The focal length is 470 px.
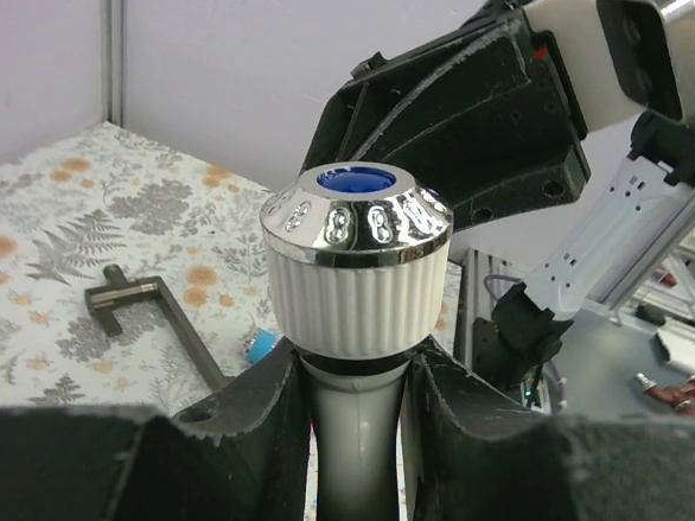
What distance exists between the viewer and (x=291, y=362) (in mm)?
109

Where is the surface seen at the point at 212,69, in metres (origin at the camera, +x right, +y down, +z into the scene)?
(-0.233, -0.331, 0.815)

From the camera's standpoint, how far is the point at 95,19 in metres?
0.770

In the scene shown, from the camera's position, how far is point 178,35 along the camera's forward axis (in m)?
0.795

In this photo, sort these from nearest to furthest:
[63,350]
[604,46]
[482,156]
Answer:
[604,46] → [482,156] → [63,350]

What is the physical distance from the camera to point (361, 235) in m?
0.082

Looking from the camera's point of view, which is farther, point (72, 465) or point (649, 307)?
point (649, 307)

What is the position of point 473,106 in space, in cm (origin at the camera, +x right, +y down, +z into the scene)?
(4.9, -6.0, 17.8)

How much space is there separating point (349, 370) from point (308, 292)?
0.022m

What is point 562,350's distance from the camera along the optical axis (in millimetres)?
730

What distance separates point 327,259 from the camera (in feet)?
0.266

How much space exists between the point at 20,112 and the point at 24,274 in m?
0.296

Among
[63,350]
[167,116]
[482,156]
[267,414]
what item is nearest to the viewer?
[267,414]

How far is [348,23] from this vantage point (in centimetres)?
72.4

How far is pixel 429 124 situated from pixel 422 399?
11.8 centimetres

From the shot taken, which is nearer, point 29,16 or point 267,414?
point 267,414

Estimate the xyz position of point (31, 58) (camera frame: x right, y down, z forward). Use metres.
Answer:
(-0.453, -0.289, 0.680)

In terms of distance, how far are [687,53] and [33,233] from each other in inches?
27.03

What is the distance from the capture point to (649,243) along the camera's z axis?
0.768m

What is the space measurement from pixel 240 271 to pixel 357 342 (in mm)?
593

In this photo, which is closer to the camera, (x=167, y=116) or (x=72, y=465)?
(x=72, y=465)

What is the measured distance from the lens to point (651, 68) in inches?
5.85

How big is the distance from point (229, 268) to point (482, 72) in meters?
0.540
